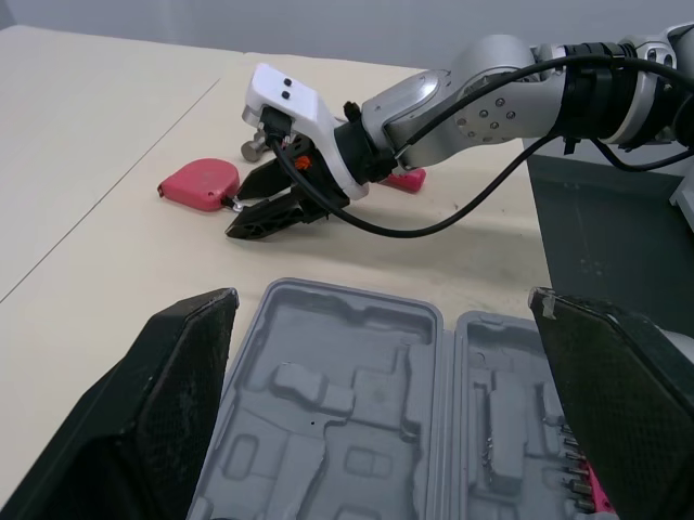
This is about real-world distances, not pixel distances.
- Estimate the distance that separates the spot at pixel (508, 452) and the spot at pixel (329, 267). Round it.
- About 18 centimeters
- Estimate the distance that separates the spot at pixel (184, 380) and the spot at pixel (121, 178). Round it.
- About 40 centimeters
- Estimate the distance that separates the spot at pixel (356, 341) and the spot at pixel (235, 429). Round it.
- About 9 centimeters
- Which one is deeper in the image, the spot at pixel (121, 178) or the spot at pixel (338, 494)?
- The spot at pixel (121, 178)
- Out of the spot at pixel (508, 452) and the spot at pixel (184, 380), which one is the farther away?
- The spot at pixel (508, 452)
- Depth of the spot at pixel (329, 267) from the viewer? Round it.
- About 33 centimeters
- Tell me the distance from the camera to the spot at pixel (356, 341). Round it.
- About 28 centimeters
